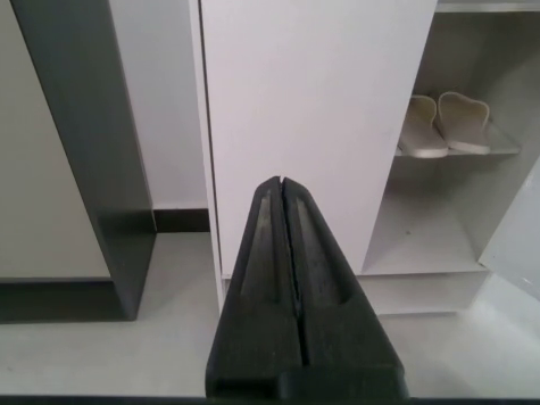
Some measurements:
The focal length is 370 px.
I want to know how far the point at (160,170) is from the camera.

About 33.1 inches.

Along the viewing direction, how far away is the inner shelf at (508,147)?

About 24.7 inches.

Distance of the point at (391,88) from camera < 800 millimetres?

Yes.

